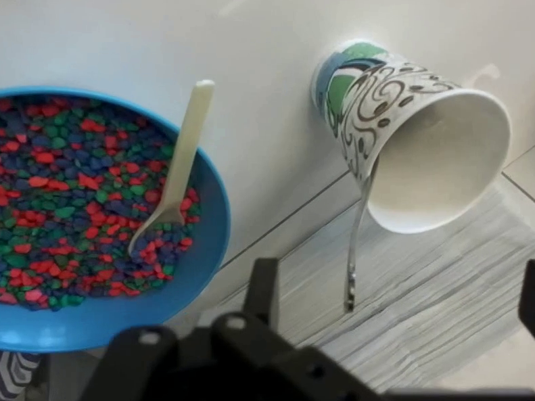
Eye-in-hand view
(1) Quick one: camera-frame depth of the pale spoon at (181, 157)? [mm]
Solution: Its depth is about 250 mm.
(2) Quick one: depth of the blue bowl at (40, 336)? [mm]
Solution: Its depth is about 306 mm.
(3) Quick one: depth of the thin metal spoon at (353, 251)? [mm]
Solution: Its depth is about 372 mm.
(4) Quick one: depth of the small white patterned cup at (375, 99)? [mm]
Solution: Its depth is about 259 mm.
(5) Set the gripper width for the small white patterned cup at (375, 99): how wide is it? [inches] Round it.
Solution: Approximately 4 in.
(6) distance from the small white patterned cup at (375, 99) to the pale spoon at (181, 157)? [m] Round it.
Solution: I'd say 0.10 m.
